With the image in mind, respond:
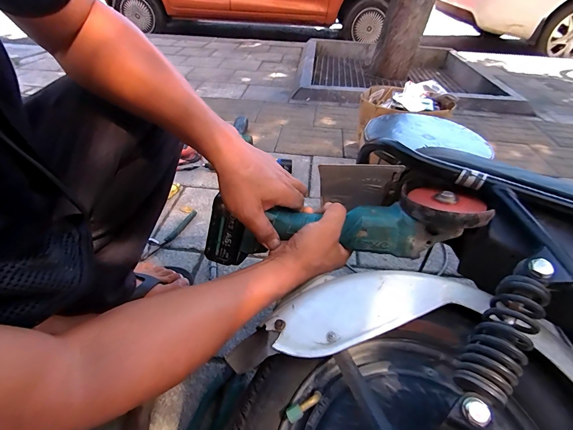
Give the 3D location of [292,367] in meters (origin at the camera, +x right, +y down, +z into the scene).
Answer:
(0.007, 0.172, 0.344)

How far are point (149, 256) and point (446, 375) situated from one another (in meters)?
0.621

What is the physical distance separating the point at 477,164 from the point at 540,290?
6.93 inches

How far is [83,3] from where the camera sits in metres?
0.318

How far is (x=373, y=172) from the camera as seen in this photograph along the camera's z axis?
1.410 ft

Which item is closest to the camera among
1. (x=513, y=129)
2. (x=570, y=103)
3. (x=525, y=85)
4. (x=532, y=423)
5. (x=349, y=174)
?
(x=532, y=423)

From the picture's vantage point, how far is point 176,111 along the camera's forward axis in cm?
34.9

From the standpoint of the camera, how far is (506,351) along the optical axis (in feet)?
0.865

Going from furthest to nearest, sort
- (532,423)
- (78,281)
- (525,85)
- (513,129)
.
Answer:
(525,85), (513,129), (532,423), (78,281)

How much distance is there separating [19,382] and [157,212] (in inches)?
14.03

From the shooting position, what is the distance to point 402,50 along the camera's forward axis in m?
1.837

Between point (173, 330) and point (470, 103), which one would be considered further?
point (470, 103)

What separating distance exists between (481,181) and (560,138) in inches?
50.32

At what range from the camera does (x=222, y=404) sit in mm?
475

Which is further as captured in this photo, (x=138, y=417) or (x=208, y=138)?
(x=138, y=417)

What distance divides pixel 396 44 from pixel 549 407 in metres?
1.993

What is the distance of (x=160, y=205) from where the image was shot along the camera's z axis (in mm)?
521

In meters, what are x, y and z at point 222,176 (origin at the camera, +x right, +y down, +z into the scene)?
(-0.075, -0.045, 0.359)

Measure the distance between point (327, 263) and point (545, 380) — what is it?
0.249 m

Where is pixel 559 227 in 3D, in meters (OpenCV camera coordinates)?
(0.315, 0.015, 0.350)

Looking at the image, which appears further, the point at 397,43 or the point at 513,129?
the point at 397,43

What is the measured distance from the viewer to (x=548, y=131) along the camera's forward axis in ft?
4.314

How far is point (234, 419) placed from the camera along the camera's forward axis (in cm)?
46.2
